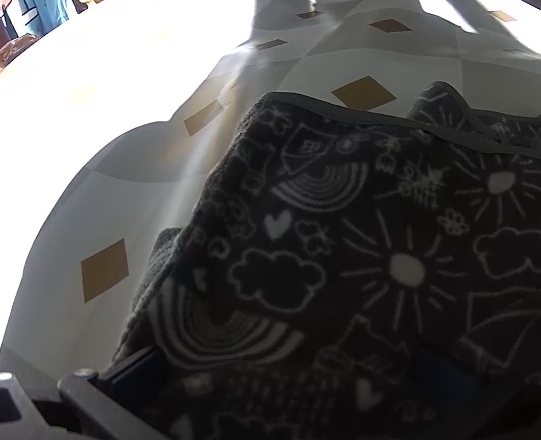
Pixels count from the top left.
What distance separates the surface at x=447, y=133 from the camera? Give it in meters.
0.175 meters
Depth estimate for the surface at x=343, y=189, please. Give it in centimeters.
16.3 centimeters
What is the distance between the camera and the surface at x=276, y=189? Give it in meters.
0.168 meters
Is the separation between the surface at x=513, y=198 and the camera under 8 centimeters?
No
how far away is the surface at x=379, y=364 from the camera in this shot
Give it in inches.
4.8 inches
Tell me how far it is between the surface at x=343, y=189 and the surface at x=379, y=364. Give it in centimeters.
7.6 centimeters
